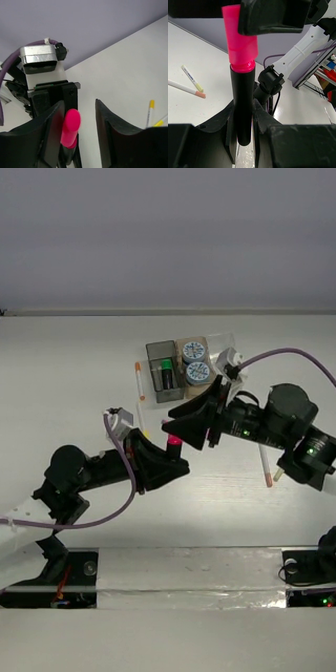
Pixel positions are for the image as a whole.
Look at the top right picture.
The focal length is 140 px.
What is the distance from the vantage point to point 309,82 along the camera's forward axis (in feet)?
3.387

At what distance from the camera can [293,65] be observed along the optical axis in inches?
17.91

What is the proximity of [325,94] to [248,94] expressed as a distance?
1.079m

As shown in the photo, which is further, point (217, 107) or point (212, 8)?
point (217, 107)

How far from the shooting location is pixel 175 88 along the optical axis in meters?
0.398

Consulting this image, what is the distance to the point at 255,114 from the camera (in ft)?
0.315

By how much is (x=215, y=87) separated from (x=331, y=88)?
1.270 meters

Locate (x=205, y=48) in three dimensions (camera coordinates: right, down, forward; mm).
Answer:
(-215, -164, 637)

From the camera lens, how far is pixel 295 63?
454 mm

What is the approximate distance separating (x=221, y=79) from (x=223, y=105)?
0.428 feet

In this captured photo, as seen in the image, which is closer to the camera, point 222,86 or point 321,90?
point 222,86

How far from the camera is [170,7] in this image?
0.062m

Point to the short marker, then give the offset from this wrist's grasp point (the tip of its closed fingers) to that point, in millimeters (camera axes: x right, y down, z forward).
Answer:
[242,105], offset (1, -3, -49)

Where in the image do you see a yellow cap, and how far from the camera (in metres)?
(199,87), 0.440 metres

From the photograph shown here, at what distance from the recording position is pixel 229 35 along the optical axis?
0.072 metres

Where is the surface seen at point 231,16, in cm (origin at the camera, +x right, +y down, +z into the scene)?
(-0.9, -3.1, 6.2)

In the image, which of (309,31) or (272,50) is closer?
(309,31)

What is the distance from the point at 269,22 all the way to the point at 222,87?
18.09 inches

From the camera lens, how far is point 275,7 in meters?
0.063

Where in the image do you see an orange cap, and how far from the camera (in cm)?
(200, 94), 42.5 cm
